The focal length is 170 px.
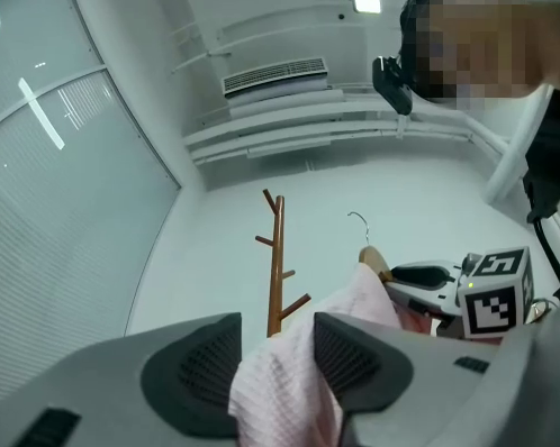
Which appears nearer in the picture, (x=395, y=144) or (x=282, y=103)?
(x=282, y=103)

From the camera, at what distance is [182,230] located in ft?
3.737

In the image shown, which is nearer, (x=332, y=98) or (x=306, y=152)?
(x=332, y=98)

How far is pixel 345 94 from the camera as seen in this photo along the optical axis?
3.621 feet

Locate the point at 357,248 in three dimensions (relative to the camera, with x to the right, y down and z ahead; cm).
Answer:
(43.6, 14.0, 90.6)

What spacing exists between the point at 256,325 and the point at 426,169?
1.768 meters

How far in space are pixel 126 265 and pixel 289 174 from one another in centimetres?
129.7

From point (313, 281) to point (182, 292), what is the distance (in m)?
0.792

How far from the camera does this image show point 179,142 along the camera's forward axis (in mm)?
1148

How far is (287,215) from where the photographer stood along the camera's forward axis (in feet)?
3.739

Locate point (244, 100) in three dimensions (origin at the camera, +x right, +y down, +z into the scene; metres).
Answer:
(-0.257, -0.919, 1.098)

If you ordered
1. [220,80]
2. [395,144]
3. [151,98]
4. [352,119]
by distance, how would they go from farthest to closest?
[395,144] → [352,119] → [220,80] → [151,98]

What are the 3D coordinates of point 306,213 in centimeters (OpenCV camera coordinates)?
(17.5, -6.4, 111.8)

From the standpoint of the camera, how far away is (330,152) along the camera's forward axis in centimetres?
151.3

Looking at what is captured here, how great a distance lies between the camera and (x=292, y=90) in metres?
1.055

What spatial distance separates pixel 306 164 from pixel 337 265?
95.1 cm

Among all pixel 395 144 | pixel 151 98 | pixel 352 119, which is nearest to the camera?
pixel 151 98

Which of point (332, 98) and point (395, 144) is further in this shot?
point (395, 144)

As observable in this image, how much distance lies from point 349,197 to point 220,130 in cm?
106.8

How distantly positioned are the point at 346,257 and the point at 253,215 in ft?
2.238

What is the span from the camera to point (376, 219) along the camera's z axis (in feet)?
3.269

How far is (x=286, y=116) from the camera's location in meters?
1.125

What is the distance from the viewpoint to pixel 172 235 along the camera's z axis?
1034 millimetres
